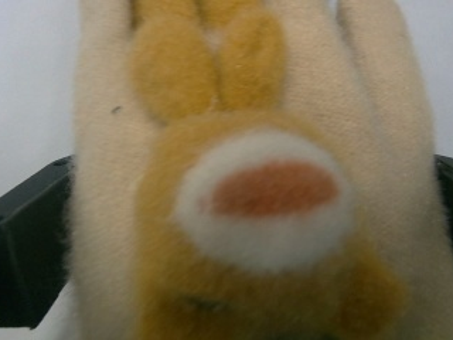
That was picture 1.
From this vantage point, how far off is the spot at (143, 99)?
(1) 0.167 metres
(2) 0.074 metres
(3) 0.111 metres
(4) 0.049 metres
(2)
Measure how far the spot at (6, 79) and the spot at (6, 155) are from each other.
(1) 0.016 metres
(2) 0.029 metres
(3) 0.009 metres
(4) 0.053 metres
(2)
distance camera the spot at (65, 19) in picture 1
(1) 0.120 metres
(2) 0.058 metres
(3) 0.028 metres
(1)
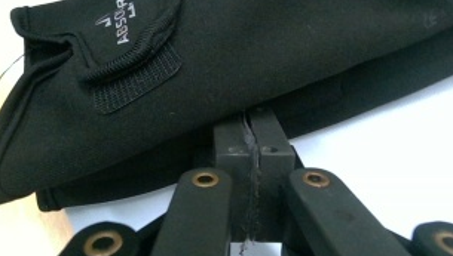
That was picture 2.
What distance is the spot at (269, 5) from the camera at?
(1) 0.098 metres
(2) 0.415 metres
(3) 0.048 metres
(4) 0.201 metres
(1)
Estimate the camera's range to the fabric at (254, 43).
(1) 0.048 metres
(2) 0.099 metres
(2)
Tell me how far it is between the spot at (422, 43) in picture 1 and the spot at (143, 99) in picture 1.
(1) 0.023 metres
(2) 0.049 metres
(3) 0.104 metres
(3)
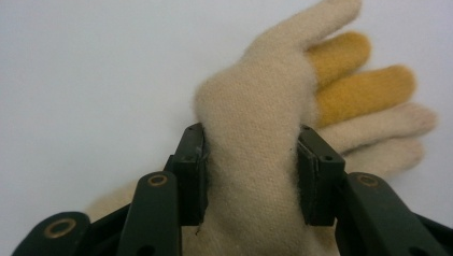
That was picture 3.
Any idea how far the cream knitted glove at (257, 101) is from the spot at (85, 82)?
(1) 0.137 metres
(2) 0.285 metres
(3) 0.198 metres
(1)
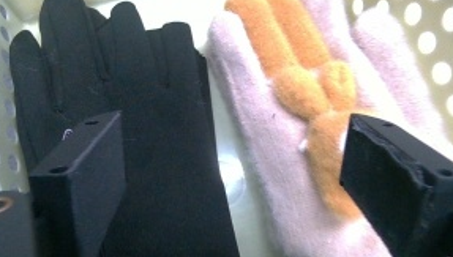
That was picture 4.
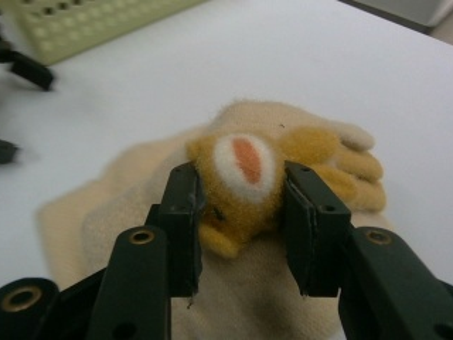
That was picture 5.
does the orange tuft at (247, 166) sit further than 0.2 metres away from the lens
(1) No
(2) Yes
(1)
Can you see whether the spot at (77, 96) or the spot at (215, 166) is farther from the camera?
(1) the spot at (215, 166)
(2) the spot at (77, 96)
(2)
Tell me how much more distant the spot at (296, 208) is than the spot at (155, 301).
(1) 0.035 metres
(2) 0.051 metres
(1)
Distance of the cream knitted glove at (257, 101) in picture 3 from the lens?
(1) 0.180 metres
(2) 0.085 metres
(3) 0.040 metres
(2)
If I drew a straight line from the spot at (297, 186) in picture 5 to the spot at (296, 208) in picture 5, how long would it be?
0.008 metres
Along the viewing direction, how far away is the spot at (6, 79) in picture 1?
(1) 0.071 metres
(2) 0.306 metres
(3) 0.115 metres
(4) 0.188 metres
(3)
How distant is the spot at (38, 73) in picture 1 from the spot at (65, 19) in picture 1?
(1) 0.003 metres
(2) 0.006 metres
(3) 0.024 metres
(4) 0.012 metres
(3)
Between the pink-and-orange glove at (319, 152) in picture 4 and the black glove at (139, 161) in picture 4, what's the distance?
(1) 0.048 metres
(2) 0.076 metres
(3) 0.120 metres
(2)
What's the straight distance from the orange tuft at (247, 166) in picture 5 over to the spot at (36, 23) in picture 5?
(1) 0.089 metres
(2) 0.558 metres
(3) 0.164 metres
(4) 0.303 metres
(4)
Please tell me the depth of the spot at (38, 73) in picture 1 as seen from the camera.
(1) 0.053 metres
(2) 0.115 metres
(2)
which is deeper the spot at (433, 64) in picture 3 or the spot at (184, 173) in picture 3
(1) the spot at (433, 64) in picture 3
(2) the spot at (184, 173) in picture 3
(1)
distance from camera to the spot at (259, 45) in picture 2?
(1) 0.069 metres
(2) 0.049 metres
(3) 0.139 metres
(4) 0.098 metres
(4)
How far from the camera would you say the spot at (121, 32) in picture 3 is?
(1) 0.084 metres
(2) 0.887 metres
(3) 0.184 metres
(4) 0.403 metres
(3)
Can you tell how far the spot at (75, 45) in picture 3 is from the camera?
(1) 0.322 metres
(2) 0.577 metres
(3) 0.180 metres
(3)
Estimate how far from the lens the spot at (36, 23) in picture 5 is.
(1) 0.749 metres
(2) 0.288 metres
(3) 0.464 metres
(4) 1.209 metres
(2)
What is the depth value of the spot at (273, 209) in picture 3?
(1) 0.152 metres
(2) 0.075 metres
(2)
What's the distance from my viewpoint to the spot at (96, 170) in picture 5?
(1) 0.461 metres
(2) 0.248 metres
(2)
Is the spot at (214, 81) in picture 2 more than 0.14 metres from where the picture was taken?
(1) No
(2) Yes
(1)
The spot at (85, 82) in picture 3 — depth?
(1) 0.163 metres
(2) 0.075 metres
(1)
